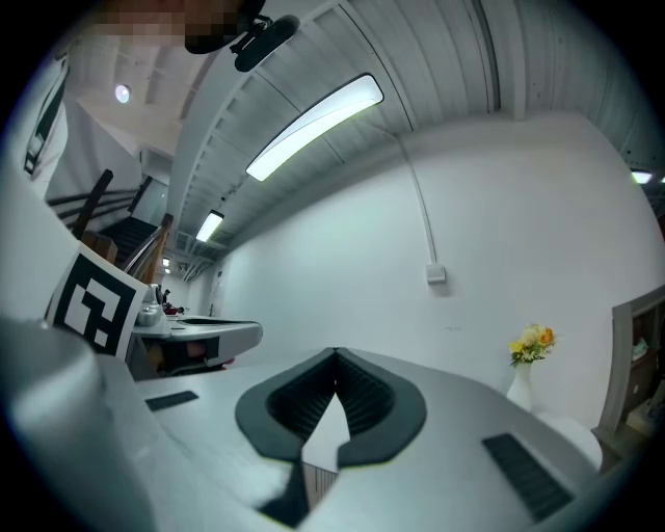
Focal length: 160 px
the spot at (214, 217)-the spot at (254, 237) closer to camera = the spot at (214, 217)
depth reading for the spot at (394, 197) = 0.98 m
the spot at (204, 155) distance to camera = 1.25 m
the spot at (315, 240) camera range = 1.34 m
